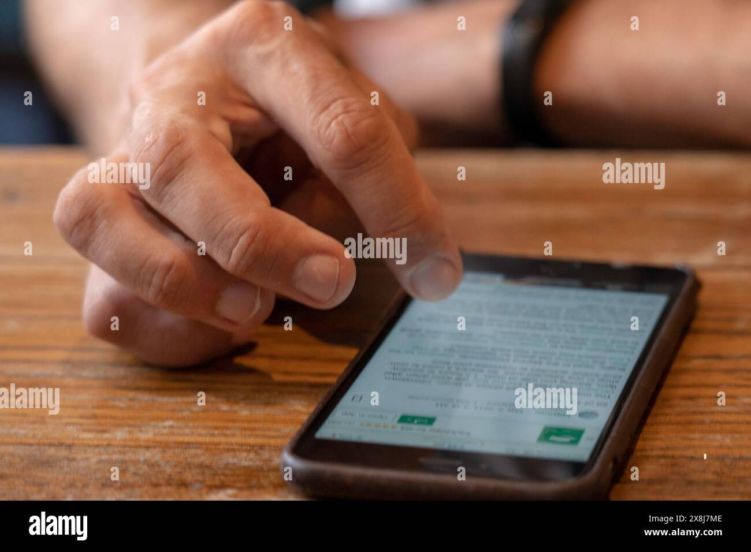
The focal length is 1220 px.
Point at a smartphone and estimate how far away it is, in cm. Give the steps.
Position in the image: (500, 386)
Opposite edges: (284, 473), (695, 302)
Apparent size = √((695 - 284)² + (473 - 302)²) = 445 px
True size ≈ 10.7 cm
Depth = focal length · true size / apparent size = 1220 · 10.7 / 445 = 29.3 cm
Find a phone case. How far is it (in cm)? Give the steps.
Position in the image: (484, 486)
Opposite edges: (301, 492), (655, 390)
Apparent size = √((655 - 301)² + (492 - 390)²) = 368 px
True size ≈ 8.0 cm
Depth = focal length · true size / apparent size = 1220 · 8.0 / 368 = 26.5 cm
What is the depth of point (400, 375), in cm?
30.2
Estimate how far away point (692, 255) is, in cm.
38.6
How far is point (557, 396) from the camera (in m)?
0.29
